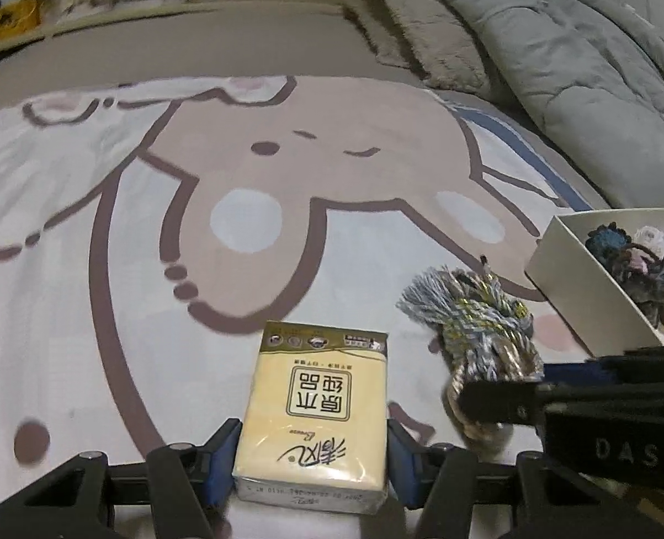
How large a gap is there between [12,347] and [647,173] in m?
0.64

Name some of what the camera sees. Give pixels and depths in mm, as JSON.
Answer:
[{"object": "yellow tissue pack", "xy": [314, 416], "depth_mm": 131}, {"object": "grey quilt", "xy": [590, 58], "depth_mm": 530}, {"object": "bed sheet", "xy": [38, 262], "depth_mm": 197}, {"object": "box", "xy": [568, 273], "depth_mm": 239}, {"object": "yarn", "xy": [474, 328], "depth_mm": 194}]

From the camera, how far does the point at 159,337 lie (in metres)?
0.18

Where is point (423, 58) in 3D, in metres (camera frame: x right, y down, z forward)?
(0.156, -0.365, 0.629)

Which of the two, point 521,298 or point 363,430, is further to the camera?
point 521,298

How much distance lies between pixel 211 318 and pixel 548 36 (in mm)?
679

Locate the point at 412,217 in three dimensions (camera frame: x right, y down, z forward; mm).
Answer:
(57, -38, 290)

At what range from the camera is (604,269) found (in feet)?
0.69

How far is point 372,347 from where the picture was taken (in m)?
0.15

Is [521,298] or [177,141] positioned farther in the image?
[177,141]

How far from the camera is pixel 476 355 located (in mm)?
185

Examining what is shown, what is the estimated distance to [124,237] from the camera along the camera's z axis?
0.729 feet

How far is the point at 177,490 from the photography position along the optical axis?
0.238ft

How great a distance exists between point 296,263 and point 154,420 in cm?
11.6

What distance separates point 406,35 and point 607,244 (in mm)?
576

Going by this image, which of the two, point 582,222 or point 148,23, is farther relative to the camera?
point 148,23

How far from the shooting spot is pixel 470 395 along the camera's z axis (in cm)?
15.7

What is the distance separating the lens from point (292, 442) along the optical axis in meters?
0.12
